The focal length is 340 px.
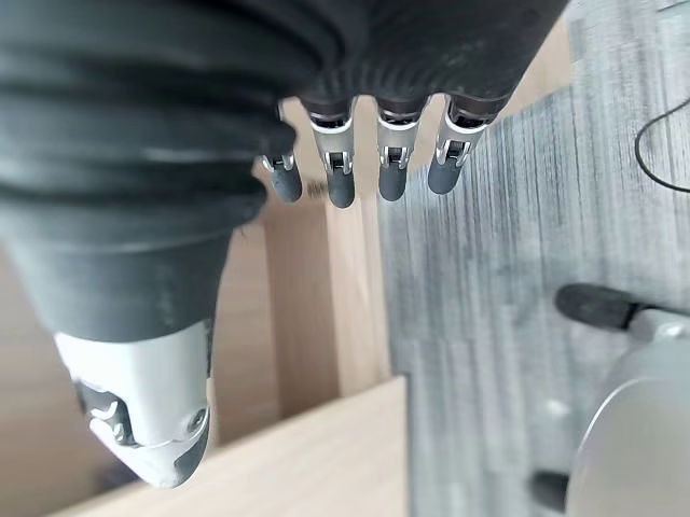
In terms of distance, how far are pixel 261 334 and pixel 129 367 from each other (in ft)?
2.680

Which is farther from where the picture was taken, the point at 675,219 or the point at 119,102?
the point at 675,219

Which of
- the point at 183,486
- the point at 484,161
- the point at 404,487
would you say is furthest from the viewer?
the point at 404,487

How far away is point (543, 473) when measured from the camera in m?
0.593

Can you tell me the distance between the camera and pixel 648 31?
0.500 m

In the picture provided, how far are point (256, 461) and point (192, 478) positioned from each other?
9.7 centimetres

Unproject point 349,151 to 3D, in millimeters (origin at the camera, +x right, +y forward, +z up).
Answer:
(10, 148, 54)

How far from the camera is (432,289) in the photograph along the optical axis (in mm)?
718

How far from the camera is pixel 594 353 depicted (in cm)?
54.9

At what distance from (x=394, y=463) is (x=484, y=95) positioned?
81.9 centimetres

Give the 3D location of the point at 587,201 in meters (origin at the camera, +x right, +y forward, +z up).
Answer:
(0.424, 0.554, 0.120)

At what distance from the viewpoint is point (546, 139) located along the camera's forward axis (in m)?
0.589

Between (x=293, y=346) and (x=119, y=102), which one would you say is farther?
(x=293, y=346)

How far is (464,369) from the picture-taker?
2.227 feet

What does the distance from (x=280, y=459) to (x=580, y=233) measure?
60.2 cm

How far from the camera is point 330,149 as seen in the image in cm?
14.4

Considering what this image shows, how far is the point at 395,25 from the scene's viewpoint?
0.179ft

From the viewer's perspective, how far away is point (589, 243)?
55.3 cm

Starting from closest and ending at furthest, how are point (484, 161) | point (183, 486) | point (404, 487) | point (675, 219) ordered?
point (183, 486) → point (675, 219) → point (484, 161) → point (404, 487)

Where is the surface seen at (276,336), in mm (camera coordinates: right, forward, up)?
(-136, 894, -162)

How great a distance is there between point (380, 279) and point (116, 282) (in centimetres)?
75.6

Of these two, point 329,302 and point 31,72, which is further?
point 329,302
